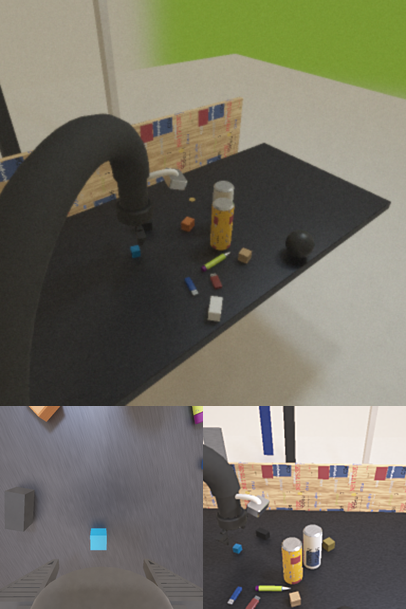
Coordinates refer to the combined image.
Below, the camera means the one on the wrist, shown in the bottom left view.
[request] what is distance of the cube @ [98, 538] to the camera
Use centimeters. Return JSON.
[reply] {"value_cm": 19.0}
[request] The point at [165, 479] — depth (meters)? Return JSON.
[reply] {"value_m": 0.189}
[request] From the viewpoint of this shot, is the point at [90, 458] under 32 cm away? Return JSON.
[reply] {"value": true}
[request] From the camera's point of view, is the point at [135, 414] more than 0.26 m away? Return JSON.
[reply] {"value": false}
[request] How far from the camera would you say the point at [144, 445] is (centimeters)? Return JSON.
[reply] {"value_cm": 17.7}
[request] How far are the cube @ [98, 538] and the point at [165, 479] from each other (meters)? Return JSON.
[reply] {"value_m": 0.110}
